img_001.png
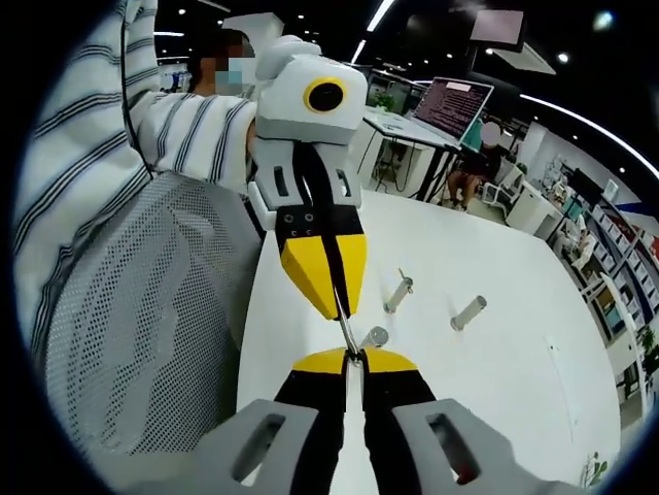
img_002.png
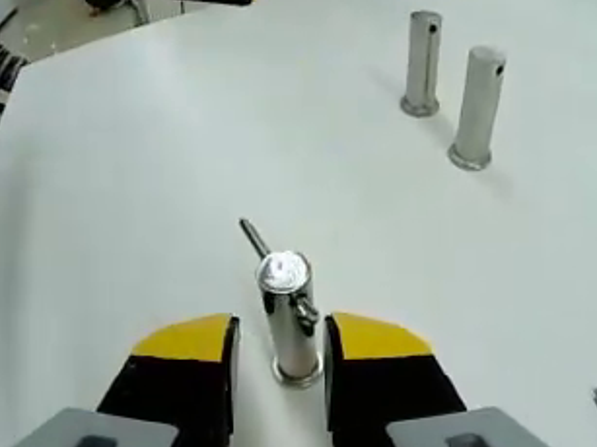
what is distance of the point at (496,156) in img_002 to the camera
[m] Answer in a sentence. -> Its depth is about 0.217 metres.
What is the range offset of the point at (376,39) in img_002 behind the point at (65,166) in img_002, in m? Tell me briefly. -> Just about 0.099 metres.
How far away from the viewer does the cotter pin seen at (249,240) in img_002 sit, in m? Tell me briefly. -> 0.188 metres or so.
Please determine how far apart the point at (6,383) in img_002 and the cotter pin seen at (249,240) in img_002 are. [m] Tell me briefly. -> roughly 0.131 metres
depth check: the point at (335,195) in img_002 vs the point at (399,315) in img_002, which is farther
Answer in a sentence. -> The point at (335,195) in img_002 is the farther one.
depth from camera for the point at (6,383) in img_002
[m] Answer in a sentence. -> Its depth is about 0.136 metres.
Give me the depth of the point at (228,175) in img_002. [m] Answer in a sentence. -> It's roughly 0.224 metres from the lens.
